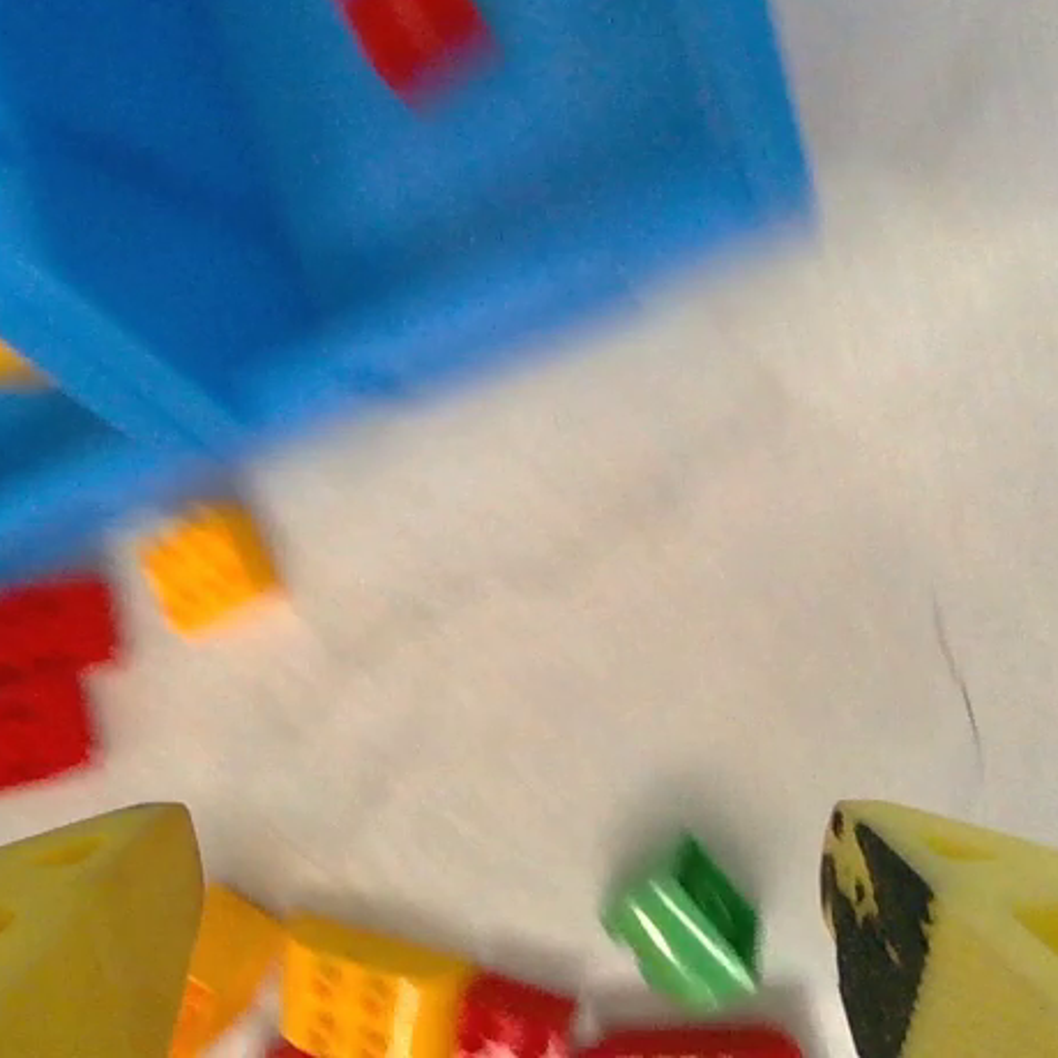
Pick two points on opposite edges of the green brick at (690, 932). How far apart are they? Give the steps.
True size ≈ 3.4 cm
Edges: (641, 971), (743, 892)
Size in the image = √((743 − 641)² + (971 − 892)²) = 129 px
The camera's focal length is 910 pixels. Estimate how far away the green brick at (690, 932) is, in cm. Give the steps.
Depth = focal length × true size / size in the image = 910 × 3.4 / 129 = 24.0 cm
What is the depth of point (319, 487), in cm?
28.2
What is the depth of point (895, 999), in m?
0.077
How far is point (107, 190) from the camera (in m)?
0.200
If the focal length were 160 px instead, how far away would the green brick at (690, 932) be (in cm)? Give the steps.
Depth = focal length × true size / size in the image = 160 × 3.4 / 129 = 4.2 cm
